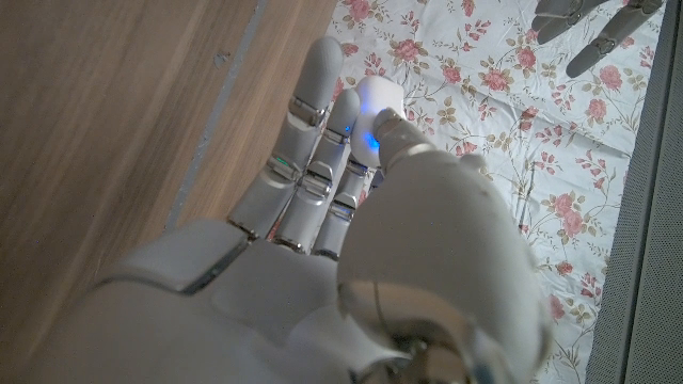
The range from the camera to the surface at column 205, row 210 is 33.5 cm.
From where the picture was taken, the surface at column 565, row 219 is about 59.7 cm away.
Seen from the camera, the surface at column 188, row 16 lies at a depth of 21.1 cm.
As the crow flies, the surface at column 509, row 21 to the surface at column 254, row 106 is 69.3 cm.
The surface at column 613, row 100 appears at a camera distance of 61.9 cm.
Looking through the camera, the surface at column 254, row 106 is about 37.3 cm away.
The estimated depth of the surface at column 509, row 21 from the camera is 62.5 cm.
